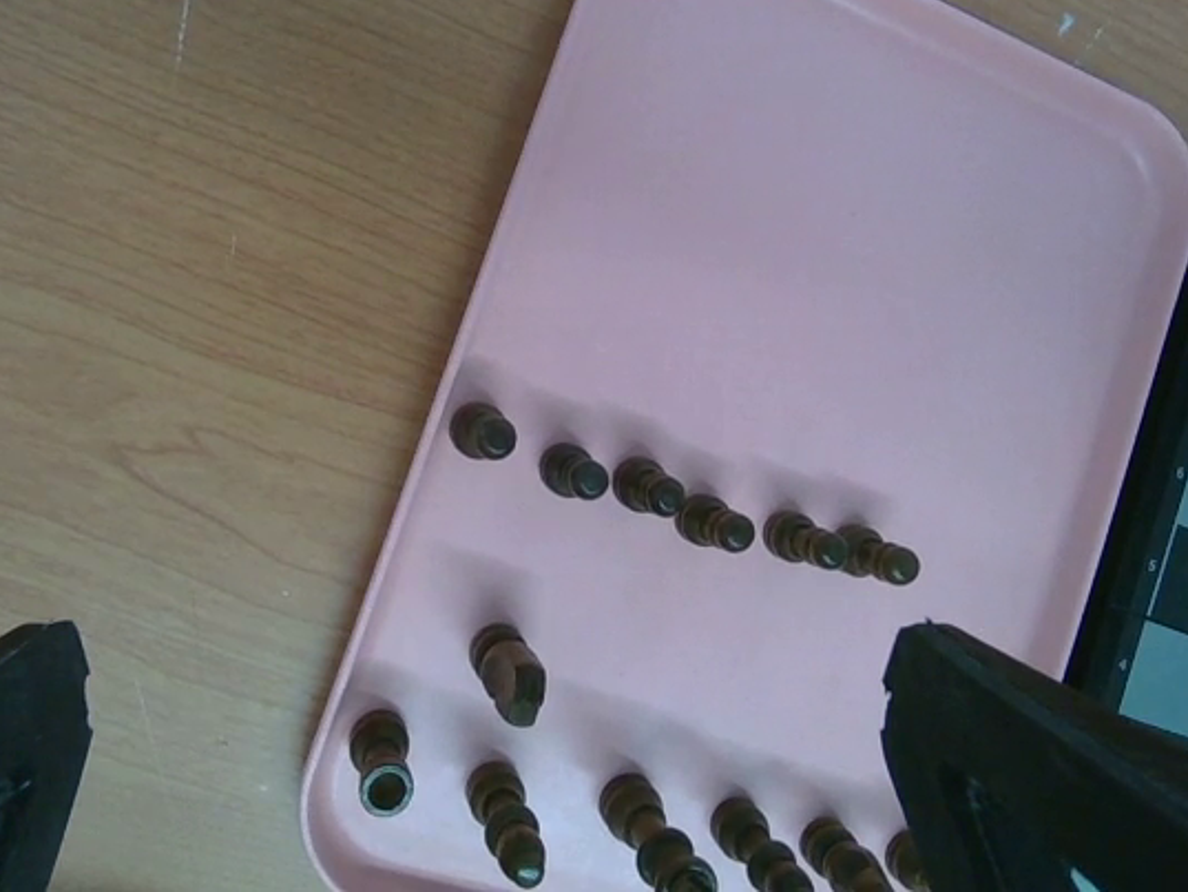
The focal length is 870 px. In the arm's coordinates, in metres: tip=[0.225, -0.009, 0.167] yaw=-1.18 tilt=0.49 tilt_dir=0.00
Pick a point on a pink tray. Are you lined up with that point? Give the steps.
Pink tray: pixel (835, 251)
Going straight down, the gripper lands at: (381, 494)
Error right in the picture ~ 0.142 m
Error up in the picture ~ 0.072 m
Picture right, in the arm's axes = (cos(yaw), sin(yaw)) = (cos(-1.18), sin(-1.18)) = (0.381, -0.925)
Picture up, in the arm's axes = (-sin(yaw), cos(yaw)) = (0.925, 0.381)
Move = error right * picture right + error up * picture up = 0.142 * (0.381, -0.925) + 0.072 * (0.925, 0.381) = (0.121, -0.104) m
Target = tip + move = (0.225, -0.009) + (0.121, -0.104) = (0.346, -0.113) m
Distance to move = sqrt(0.121**2 + (-0.104)**2) = 0.160 m
Lined up (within 0.02 m)? 0.160 >= 0.02, so no
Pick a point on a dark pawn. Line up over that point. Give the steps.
Dark pawn: pixel (496, 791)
Going straight down, the gripper lands at: (381, 494)
Error right in the picture ~ 0.031 m
Error up in the picture ~ -0.082 m
Picture right, in the arm's axes = (cos(yaw), sin(yaw)) = (cos(-1.18), sin(-1.18)) = (0.381, -0.925)
Picture up, in the arm's axes = (-sin(yaw), cos(yaw)) = (0.925, 0.381)
Move = error right * picture right + error up * picture up = 0.031 * (0.381, -0.925) + (-0.082) * (0.925, 0.381) = (-0.064, -0.060) m
Target = tip + move = (0.225, -0.009) + (-0.064, -0.060) = (0.161, -0.069) m
Distance to move = sqrt((-0.064)**2 + (-0.060)**2) = 0.088 m
Lined up before the move (within 0.02 m)? 0.088 >= 0.02, so no
